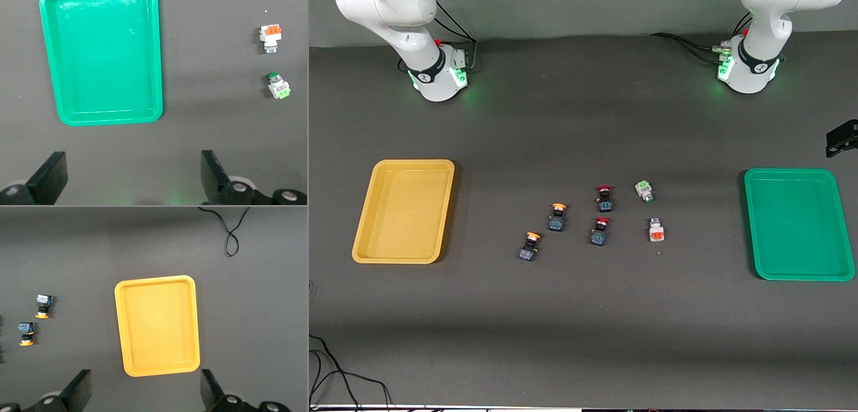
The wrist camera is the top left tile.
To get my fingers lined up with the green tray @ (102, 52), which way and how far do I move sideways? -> 4.1 in to the left
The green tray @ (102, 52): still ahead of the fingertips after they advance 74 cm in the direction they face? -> no
